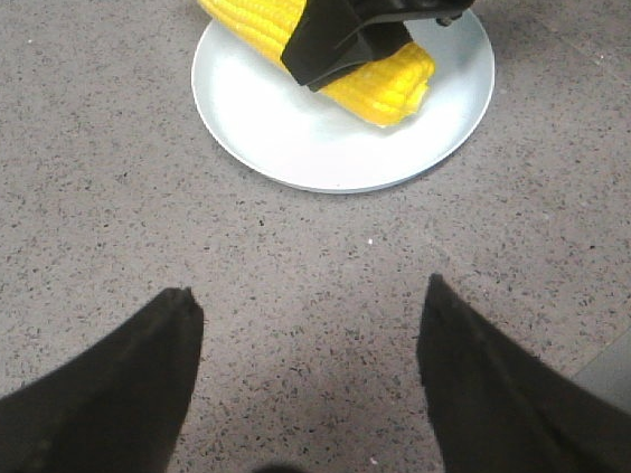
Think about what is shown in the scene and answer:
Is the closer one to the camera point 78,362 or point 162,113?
point 78,362

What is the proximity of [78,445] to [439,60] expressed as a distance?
1.080ft

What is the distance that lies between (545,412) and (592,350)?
0.723ft

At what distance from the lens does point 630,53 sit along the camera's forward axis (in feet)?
1.144

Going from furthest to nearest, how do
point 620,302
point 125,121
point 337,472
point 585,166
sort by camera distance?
point 125,121 > point 585,166 > point 620,302 > point 337,472

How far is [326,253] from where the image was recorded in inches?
11.72

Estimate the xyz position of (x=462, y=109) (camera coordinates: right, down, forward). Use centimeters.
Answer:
(8.8, -7.6, 32.4)

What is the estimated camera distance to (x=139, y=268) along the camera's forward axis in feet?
0.982

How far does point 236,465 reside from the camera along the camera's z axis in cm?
25.5

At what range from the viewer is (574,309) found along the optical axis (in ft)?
0.913

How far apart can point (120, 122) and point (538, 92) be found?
0.863ft

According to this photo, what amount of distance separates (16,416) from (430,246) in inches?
9.70

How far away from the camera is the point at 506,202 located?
306mm

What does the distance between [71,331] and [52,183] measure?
0.313 feet

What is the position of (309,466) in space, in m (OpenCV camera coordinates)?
(-0.003, 0.102, 0.253)

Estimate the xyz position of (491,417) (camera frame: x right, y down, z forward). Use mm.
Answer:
(28, 28, 89)

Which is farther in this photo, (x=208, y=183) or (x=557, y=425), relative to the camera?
(x=208, y=183)

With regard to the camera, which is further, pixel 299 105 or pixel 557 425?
pixel 299 105

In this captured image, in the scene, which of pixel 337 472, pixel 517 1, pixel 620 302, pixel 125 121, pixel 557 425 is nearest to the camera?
pixel 557 425

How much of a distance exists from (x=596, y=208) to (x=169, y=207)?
238 mm

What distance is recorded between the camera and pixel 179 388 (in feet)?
0.358

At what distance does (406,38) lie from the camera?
0.267 metres

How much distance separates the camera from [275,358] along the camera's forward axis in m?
0.275
